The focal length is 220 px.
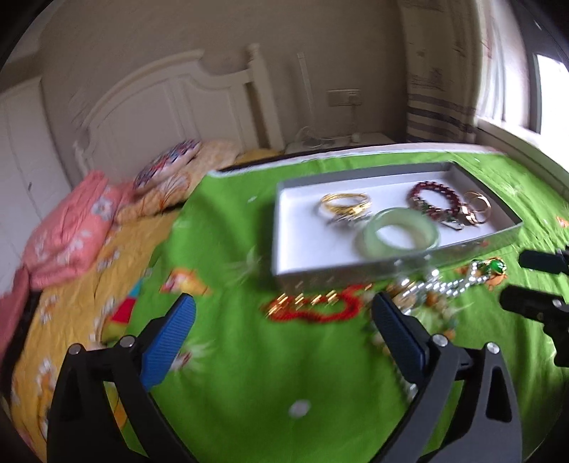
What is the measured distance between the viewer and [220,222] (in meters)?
0.297

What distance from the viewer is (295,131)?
1.025 meters

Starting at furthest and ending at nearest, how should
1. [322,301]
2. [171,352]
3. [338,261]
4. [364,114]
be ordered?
[364,114] → [338,261] → [322,301] → [171,352]

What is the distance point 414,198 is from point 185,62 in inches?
46.24

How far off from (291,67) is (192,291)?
3.486ft

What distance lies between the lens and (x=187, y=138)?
1.034m

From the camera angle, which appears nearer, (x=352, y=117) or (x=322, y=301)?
(x=322, y=301)

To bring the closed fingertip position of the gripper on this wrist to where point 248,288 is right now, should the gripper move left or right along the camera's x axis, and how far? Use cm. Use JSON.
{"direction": "left", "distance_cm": 3.3}

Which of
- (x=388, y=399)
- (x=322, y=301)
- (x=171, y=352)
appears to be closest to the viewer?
(x=171, y=352)

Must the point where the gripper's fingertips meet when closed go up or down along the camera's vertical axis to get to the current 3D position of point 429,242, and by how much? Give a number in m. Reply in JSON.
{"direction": "up", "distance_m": 0.027}

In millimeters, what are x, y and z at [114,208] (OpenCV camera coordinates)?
(-827, -127, 833)

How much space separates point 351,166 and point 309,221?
179 mm

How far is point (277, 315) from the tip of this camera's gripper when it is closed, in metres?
0.053

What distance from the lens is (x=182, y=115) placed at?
0.951 m

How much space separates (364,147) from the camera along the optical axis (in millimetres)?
438

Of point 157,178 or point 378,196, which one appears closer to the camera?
point 378,196

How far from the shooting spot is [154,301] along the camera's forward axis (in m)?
0.209

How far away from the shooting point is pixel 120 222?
810 mm

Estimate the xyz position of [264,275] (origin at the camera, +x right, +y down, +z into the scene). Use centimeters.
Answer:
(-1.9, 4.0, 21.2)

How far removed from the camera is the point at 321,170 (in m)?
0.381

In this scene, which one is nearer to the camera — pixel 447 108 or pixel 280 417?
pixel 280 417

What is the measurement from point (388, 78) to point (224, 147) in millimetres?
903

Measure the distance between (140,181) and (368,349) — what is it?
3.340ft

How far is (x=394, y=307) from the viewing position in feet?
0.297

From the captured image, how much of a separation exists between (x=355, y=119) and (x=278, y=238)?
1032 millimetres

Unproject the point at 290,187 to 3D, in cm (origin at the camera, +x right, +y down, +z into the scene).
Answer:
(0.9, -6.6, 30.5)

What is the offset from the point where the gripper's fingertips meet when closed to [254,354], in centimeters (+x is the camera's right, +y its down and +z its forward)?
(-2.3, 5.8, 2.0)
